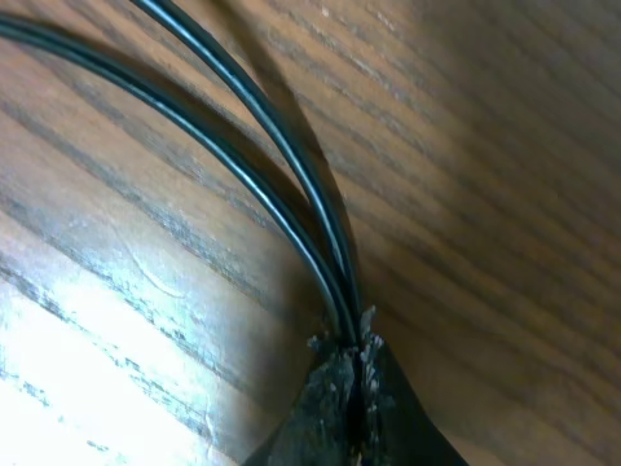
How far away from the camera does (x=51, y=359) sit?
98 mm

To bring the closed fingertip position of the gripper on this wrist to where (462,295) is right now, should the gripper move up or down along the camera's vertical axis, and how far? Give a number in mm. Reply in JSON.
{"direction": "up", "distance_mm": 19}

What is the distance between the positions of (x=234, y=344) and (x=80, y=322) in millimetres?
34

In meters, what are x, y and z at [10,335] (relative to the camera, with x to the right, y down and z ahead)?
(-0.065, 0.023, 0.098)

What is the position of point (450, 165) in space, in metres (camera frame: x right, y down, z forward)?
(0.034, -0.016, 0.098)

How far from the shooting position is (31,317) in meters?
0.10

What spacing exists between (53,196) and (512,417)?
0.12 m

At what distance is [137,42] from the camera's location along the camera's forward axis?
0.310ft

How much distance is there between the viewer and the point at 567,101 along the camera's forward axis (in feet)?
0.32

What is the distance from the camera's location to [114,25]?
3.70 inches

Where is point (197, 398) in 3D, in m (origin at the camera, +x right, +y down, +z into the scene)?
(-0.026, 0.038, 0.099)

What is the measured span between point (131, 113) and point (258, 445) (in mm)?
81

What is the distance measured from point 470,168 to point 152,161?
0.07 m

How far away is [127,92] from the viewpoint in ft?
0.31

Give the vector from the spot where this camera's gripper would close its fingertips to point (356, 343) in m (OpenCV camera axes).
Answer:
(0.002, -0.009, 0.001)

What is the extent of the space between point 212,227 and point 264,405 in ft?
0.14

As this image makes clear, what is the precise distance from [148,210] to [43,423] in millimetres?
53

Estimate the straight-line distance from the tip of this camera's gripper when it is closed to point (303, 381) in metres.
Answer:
0.01

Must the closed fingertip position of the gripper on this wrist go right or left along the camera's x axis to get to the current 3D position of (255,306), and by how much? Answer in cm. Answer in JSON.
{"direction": "left", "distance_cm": 2.1}

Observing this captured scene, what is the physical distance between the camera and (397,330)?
0.10 m

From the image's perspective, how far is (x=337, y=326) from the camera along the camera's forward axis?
0.10 meters

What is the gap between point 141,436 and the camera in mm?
100
